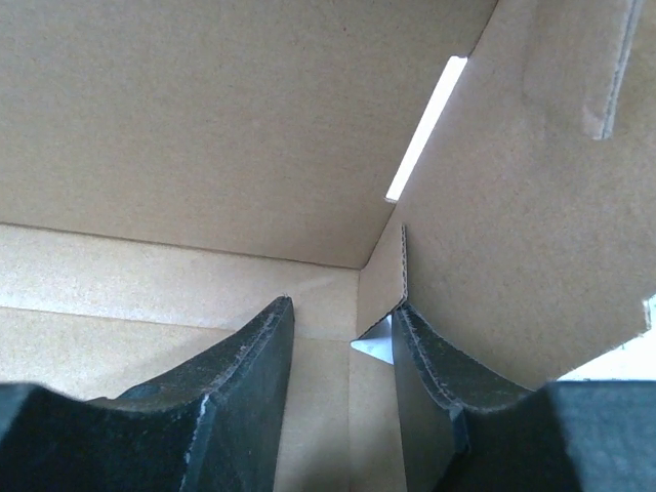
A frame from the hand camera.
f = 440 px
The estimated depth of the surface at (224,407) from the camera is 7.3 cm.
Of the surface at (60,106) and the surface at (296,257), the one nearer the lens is the surface at (60,106).
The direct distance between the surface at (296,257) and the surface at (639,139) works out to 11.2 cm.
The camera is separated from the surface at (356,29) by 8.6 cm.
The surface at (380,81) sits 9.5 cm from the camera.
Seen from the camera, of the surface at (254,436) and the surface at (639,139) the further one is the surface at (254,436).
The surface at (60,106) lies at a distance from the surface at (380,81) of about 7.2 cm.
